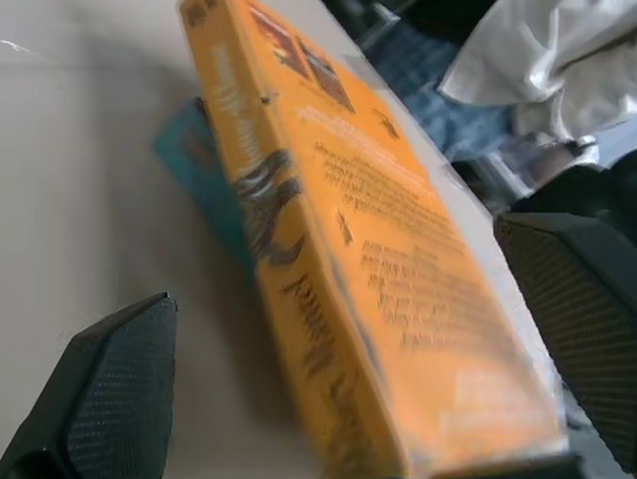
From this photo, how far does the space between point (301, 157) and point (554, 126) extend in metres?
0.889

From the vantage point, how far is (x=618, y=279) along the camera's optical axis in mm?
72

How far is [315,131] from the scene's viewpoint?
20.8cm

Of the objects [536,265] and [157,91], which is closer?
[536,265]

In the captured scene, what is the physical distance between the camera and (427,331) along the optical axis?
0.589ft

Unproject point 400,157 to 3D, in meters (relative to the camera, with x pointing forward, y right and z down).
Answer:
(0.298, 0.046, -0.047)

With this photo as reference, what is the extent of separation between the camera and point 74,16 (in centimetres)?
21.1

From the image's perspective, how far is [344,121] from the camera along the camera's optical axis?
0.249 m

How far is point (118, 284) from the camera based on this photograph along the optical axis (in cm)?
16.9

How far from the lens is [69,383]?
69 mm

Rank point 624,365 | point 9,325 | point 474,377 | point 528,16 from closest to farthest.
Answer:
point 624,365 → point 9,325 → point 474,377 → point 528,16

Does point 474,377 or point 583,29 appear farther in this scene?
point 583,29

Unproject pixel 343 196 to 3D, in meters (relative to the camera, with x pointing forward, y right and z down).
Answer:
(0.188, 0.009, -0.015)

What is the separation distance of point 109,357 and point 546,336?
74 mm

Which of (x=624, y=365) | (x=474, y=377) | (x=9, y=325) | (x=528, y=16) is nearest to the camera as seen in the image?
(x=624, y=365)

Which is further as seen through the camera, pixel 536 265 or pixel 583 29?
pixel 583 29

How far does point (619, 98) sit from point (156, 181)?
92.5 centimetres

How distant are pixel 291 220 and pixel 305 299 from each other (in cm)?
2.6

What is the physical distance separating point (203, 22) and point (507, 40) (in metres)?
0.802

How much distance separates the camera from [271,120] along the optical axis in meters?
0.183

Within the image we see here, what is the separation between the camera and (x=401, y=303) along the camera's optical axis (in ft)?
0.579

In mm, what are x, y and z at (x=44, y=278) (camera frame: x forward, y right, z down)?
(146, -81, 12)

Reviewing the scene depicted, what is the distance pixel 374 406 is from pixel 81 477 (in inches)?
3.15
